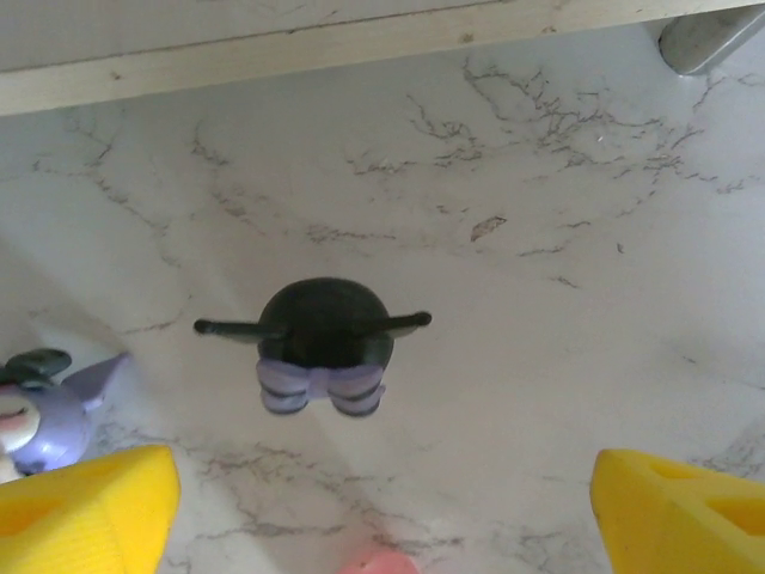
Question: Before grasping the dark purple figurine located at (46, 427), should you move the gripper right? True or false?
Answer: false

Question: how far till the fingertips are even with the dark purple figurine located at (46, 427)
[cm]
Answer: about 2.9 cm

